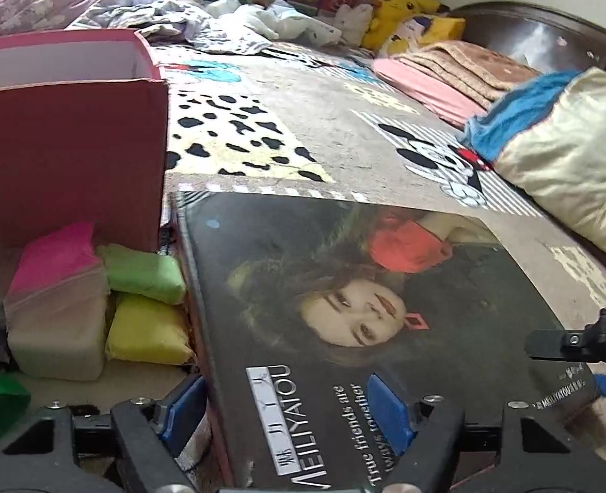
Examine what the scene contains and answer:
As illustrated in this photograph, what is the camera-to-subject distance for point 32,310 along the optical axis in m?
0.129

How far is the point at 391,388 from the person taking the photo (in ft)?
0.390

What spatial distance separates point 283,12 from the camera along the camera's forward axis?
122.4cm

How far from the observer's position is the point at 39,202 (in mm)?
154

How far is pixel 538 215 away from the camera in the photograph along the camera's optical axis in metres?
0.542

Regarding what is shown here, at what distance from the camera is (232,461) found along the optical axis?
0.372ft

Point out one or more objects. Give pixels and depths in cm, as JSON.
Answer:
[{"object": "box lid", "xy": [343, 295], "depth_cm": 19.7}]

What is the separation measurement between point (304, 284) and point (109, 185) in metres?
0.110

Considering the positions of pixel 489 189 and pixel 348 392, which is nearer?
pixel 348 392

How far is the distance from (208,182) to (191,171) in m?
0.022

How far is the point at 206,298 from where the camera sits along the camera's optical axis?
16.6 centimetres

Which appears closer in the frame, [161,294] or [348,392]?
[348,392]

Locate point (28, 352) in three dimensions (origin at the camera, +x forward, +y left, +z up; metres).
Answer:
(0.125, 0.113, -0.040)

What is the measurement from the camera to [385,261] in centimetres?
23.4

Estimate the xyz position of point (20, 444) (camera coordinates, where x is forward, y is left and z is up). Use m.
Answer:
(0.062, 0.065, -0.044)

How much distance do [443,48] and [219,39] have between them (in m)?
0.635

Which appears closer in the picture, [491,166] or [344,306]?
[344,306]

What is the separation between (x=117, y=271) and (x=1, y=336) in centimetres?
6.3
